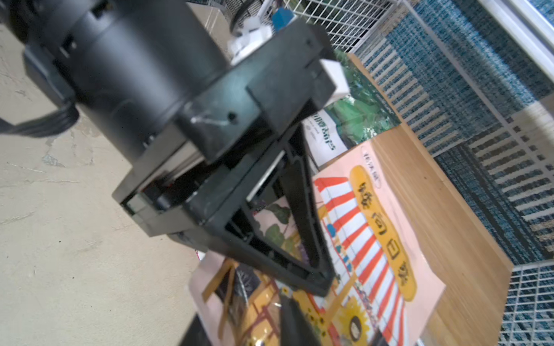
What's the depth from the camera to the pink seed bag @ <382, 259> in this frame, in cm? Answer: roughly 18.1 cm
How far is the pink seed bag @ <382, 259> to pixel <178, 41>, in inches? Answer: roughly 6.7 in
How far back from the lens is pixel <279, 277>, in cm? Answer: roughly 10.7 cm
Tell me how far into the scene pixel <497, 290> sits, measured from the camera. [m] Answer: roughly 0.255 m
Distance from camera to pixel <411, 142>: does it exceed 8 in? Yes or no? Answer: yes
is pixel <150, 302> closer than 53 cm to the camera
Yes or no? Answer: yes
